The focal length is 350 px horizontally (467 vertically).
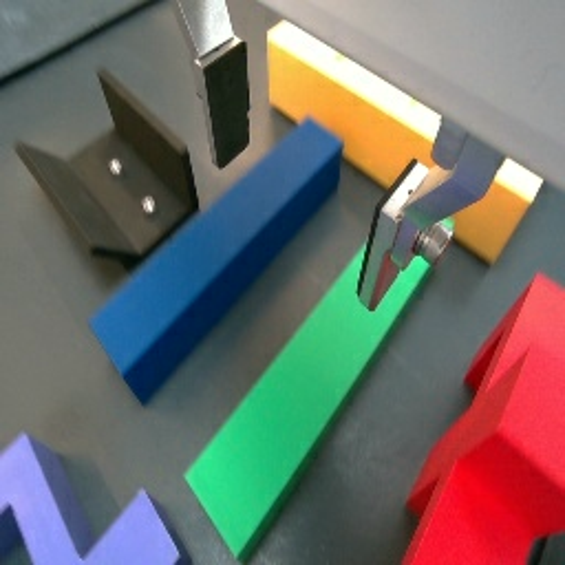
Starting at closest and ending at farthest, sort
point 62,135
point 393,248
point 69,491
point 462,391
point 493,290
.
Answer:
point 393,248, point 69,491, point 462,391, point 493,290, point 62,135

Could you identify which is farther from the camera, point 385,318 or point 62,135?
point 62,135

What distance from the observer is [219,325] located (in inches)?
9.33

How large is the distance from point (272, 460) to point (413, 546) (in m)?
0.065

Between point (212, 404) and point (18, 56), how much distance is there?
37.5 cm

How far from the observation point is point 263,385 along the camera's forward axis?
0.591ft

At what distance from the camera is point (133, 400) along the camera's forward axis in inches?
8.45

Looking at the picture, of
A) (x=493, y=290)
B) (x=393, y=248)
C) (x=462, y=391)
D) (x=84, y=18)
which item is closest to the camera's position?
(x=393, y=248)

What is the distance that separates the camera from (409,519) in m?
0.184

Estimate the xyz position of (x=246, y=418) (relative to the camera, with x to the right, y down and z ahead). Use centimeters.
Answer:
(-1.5, 5.1, 17.3)

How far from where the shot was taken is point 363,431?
8.05 inches

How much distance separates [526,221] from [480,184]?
24.0 cm

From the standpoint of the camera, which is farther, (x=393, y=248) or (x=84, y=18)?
(x=84, y=18)

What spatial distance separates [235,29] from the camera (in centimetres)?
41.3

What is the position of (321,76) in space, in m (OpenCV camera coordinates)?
(0.037, -0.127, 0.281)

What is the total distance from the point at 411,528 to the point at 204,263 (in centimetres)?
16.2

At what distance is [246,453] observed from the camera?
165 mm

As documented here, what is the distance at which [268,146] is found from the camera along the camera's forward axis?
319 millimetres

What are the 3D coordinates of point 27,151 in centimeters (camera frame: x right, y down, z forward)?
(-19.4, -7.7, 26.5)

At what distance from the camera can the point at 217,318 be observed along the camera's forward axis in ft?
0.772

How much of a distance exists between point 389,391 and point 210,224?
14.1cm

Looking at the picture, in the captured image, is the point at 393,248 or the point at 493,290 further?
the point at 493,290

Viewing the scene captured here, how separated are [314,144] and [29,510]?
23.9 cm
